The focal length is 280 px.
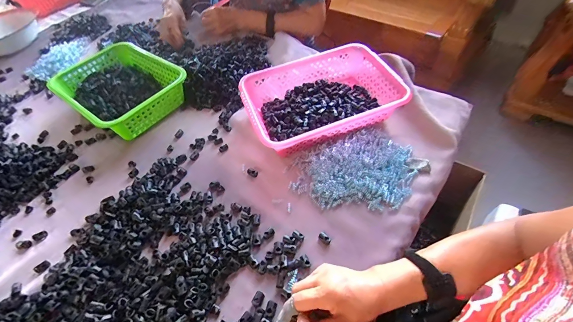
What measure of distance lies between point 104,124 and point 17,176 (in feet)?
0.652

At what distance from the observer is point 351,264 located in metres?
0.427

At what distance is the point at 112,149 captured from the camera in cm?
61.3

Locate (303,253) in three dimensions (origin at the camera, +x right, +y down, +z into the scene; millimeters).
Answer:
(26, 145, 433)

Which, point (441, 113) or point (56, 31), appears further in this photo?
point (56, 31)

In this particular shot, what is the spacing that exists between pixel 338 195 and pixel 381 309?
190mm

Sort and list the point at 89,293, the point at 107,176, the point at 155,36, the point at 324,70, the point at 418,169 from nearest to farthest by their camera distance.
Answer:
1. the point at 89,293
2. the point at 418,169
3. the point at 107,176
4. the point at 324,70
5. the point at 155,36

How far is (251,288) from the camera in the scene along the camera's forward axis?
0.408 m

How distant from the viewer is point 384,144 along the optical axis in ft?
1.799

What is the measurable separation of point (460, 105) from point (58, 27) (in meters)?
1.338

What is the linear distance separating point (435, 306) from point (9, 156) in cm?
83.0

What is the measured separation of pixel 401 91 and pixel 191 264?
49.5 centimetres

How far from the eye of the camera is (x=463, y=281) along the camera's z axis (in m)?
0.361

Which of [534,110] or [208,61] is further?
[534,110]

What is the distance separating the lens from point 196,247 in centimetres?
44.6

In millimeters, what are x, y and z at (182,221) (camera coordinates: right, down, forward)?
(-180, 104, 479)

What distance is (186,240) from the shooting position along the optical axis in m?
0.456

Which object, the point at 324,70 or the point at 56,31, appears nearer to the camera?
the point at 324,70

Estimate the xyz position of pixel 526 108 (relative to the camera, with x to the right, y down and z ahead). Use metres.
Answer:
(1.120, -0.246, 1.295)

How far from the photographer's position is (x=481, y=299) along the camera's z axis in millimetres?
248

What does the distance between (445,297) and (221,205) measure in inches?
14.31

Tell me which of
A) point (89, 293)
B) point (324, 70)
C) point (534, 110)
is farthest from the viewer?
point (534, 110)

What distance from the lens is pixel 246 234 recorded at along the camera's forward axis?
0.456 m
